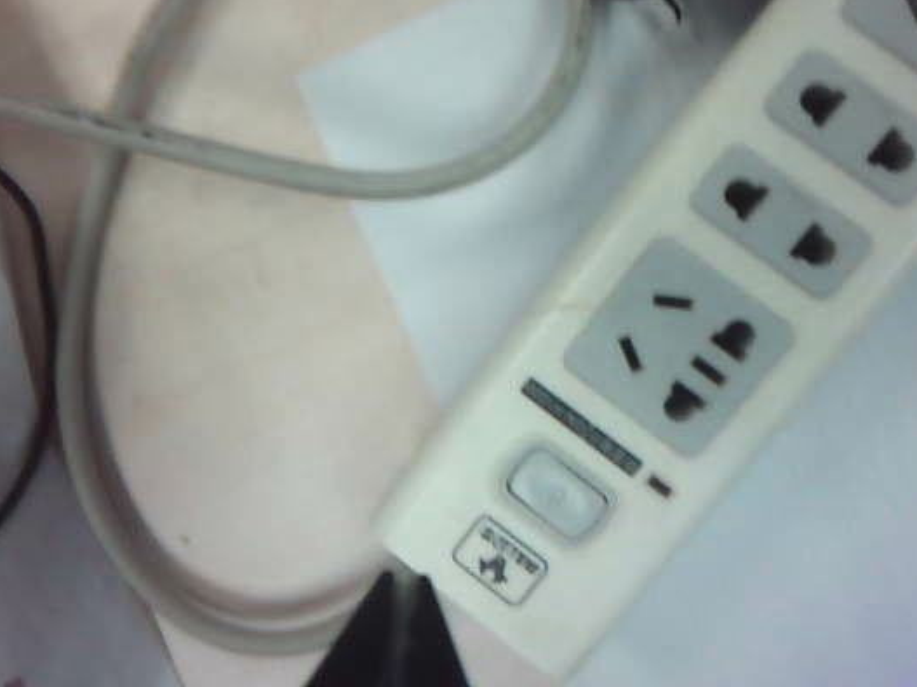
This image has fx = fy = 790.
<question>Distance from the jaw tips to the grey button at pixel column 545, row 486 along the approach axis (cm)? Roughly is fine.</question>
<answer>6</answer>
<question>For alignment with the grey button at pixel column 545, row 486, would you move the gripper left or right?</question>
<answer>right</answer>
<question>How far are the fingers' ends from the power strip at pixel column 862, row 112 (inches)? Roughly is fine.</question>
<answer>5</answer>
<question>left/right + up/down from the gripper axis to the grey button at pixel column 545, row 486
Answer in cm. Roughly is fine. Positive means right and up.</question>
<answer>[2, -4]</answer>
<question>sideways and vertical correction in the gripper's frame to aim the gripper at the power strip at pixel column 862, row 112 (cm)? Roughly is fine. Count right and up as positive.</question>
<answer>[8, 3]</answer>
